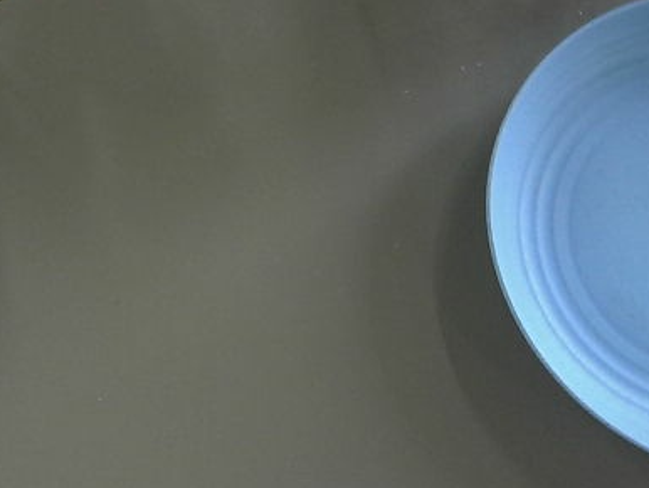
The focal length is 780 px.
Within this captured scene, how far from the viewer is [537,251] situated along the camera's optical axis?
377mm

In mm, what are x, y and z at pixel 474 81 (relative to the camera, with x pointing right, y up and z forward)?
(76, 82, 405)

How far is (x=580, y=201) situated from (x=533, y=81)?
0.063 m

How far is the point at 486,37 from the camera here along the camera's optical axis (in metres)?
0.411

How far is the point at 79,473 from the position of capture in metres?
0.350

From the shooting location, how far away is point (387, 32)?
0.409m

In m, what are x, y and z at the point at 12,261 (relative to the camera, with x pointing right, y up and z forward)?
(-0.153, -0.009, 0.372)

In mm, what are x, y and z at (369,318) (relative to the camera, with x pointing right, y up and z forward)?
(21, -36, 374)

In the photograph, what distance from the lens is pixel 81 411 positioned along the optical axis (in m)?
0.357

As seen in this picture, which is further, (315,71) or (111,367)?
(315,71)

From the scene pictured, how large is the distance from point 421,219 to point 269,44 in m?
0.120

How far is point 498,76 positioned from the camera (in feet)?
1.332

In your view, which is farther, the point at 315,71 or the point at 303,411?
the point at 315,71

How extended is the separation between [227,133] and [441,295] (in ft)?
0.433

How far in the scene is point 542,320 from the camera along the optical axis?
367 millimetres

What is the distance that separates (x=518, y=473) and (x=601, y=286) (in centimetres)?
9.5

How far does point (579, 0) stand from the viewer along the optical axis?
41.8cm

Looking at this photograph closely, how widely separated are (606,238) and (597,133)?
0.052 meters

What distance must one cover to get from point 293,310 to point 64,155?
139 mm

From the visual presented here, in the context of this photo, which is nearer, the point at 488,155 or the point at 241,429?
the point at 241,429

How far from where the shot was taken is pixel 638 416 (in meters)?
0.360
